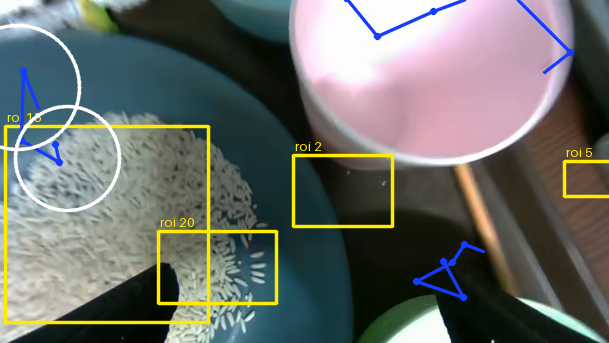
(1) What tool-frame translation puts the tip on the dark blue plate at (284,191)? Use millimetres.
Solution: left by 8 mm, up by 9 mm and forward by 40 mm
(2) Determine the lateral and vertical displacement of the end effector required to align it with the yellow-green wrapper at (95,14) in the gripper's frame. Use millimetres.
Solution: left by 109 mm and up by 76 mm
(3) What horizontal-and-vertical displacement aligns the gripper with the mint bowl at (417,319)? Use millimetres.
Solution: right by 41 mm and down by 24 mm
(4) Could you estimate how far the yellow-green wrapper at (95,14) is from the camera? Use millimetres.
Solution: 158 mm
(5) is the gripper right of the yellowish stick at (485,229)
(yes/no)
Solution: no
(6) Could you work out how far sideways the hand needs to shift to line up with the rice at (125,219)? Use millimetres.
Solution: left by 86 mm
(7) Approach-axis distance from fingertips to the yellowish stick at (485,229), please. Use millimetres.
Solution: 61 mm
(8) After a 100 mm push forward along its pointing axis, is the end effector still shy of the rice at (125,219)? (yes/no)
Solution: no
